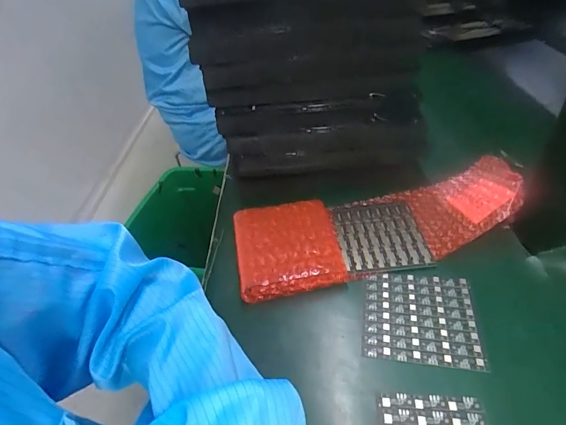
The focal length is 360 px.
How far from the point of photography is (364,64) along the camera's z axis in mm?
413

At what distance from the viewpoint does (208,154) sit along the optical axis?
1.11 m

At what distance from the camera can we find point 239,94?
0.41m

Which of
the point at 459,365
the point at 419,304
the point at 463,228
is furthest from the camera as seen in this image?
the point at 463,228

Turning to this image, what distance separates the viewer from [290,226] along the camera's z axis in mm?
419

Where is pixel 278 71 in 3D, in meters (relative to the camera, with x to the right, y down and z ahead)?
(-0.005, -0.156, 0.401)

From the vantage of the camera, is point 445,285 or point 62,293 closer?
point 62,293

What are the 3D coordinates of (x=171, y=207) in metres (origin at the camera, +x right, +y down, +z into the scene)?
(-0.277, -0.013, 0.891)

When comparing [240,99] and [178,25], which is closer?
[240,99]

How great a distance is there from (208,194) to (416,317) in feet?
2.00

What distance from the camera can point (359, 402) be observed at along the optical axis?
28.9 centimetres

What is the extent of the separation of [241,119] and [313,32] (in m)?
0.12

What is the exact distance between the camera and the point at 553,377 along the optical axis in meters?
0.29

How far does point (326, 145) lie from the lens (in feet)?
1.45

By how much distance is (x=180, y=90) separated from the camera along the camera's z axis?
38.10 inches

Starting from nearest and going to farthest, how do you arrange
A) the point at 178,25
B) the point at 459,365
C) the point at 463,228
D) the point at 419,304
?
the point at 459,365
the point at 419,304
the point at 463,228
the point at 178,25

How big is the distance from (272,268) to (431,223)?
200 millimetres

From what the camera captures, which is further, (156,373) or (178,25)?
(178,25)

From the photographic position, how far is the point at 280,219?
1.409ft

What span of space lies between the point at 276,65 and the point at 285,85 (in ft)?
0.08

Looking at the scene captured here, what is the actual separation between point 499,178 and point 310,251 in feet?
0.77

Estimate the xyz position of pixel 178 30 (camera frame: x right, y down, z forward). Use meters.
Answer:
(-0.248, -0.432, 0.858)

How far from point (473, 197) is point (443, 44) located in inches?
27.40
